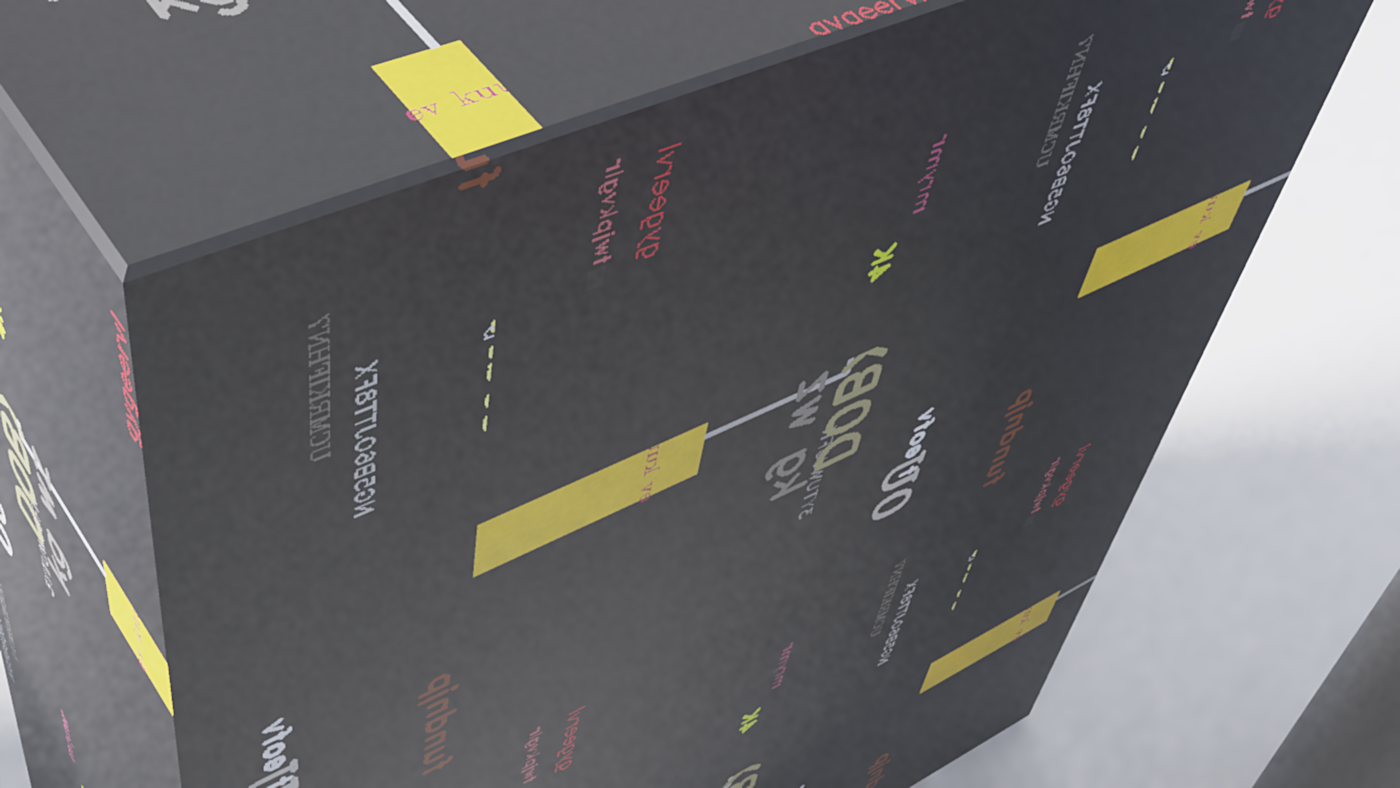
true distance pixel [662, 75] to pixel [176, 681]	72 mm
true distance pixel [1038, 660] to pixel [888, 485]	101 mm
true distance pixel [1089, 439] to pixel [1077, 493]	15 mm
distance camera to pixel [176, 681]	174 mm
further back: pixel [1089, 439] or pixel [662, 75]	Pixel [1089, 439]
viewer distance to pixel [1077, 493]	284 mm
